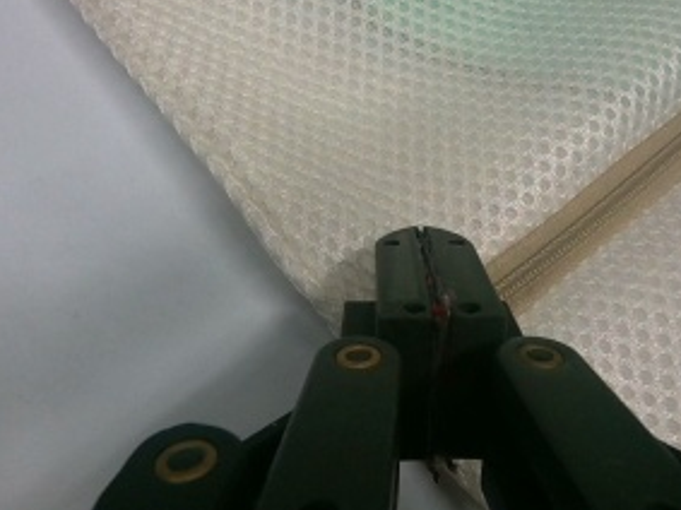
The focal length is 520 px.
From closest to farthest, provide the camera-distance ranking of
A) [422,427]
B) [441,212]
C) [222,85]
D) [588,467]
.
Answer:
[588,467]
[422,427]
[441,212]
[222,85]

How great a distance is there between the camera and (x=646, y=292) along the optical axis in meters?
0.104

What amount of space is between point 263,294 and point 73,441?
45 millimetres

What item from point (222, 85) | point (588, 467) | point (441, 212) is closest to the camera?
point (588, 467)

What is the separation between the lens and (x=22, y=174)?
11.8 cm

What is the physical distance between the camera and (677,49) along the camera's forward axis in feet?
0.434

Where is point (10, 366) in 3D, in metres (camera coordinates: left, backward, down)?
(0.063, -0.104, 0.022)

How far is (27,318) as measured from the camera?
107 mm

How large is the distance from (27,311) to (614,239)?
125 mm

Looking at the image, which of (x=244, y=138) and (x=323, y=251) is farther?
(x=244, y=138)

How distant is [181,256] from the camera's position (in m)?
0.115

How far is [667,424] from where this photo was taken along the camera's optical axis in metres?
0.095

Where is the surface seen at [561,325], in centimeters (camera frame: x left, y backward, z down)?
(-4.4, -10.0, 1.4)

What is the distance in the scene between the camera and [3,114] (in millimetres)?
123

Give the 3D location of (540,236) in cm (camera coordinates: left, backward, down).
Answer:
(-4.1, -10.5, -0.4)

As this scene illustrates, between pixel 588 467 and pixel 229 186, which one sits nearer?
pixel 588 467

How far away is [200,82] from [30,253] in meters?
0.054

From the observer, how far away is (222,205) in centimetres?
12.0

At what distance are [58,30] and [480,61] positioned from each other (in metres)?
0.105

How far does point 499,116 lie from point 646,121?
1.44 inches

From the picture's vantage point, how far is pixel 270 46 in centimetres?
13.3

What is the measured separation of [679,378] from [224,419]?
9.0 cm

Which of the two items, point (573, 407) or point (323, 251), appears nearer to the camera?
point (573, 407)
